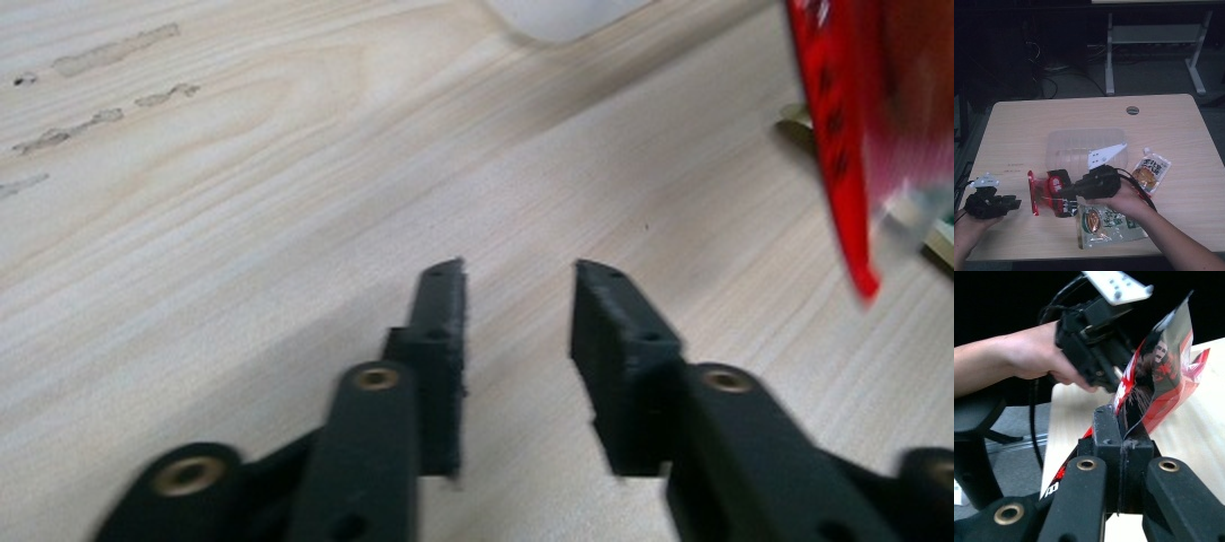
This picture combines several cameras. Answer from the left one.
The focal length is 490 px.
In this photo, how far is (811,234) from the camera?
0.187 m

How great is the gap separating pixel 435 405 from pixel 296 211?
0.318ft

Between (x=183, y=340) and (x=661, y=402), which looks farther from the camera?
(x=183, y=340)

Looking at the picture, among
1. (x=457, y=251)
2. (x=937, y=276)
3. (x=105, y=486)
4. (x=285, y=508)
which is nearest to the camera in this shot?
(x=285, y=508)

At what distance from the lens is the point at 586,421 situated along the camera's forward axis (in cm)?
14.3

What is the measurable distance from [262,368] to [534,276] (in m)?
0.084

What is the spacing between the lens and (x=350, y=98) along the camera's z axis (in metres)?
0.170

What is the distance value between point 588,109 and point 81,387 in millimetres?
182

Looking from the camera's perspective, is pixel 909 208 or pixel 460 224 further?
pixel 909 208

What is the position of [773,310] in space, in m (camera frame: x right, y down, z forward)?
(0.103, 0.014, 0.170)

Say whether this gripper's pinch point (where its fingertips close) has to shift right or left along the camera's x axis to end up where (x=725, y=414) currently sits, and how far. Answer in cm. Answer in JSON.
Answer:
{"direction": "right", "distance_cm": 2.3}

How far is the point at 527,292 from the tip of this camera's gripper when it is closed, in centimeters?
4.2

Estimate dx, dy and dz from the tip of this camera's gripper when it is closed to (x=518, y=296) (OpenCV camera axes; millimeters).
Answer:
(3, 1, 40)

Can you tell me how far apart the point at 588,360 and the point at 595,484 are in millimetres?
61

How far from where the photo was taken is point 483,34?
0.637 ft

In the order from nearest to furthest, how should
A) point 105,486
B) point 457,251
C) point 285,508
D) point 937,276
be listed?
point 285,508, point 105,486, point 457,251, point 937,276

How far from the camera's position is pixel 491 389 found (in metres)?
0.141

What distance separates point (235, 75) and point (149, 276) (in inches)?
2.94

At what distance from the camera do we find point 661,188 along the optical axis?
0.181 meters

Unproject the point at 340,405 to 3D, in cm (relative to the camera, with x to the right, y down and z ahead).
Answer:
(-1.8, 1.8, 6.5)

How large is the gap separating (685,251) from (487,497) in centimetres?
10.6

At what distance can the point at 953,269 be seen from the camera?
0.631ft

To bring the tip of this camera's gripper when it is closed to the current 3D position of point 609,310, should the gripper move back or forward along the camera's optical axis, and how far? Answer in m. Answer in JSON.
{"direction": "back", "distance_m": 0.029}

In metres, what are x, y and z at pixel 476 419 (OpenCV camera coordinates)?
(0.000, 0.041, 0.137)

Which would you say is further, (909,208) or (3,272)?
(909,208)

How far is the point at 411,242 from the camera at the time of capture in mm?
154

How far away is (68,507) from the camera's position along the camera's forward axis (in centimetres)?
11.2
